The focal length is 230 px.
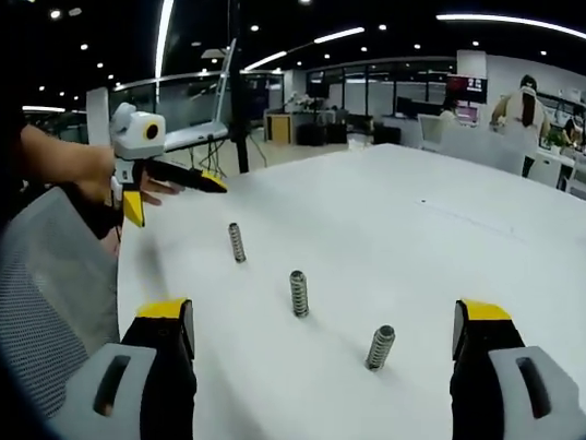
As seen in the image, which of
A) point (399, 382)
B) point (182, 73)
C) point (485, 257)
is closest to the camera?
point (399, 382)

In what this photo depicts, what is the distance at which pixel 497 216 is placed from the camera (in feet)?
1.180

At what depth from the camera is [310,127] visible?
500.7cm

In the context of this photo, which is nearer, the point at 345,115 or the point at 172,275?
the point at 172,275

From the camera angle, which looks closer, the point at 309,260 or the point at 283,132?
the point at 309,260

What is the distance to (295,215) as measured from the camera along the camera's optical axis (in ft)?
1.448

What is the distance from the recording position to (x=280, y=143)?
17.230ft

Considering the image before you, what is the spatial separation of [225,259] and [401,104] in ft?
17.937

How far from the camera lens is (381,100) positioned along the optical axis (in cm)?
484.3

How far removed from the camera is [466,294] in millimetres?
211

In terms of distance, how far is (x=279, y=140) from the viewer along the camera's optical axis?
5.274 meters

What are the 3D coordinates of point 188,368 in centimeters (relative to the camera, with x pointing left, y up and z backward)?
(4.3, -5.9, -7.1)

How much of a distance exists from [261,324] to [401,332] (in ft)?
0.461

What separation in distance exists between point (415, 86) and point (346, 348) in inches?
229.78

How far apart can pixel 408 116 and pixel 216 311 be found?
5323mm

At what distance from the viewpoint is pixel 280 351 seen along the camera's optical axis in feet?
0.627

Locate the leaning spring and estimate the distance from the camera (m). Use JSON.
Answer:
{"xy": [379, 347], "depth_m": 0.146}

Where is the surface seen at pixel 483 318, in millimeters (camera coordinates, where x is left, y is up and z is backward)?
(-82, -46, -69)
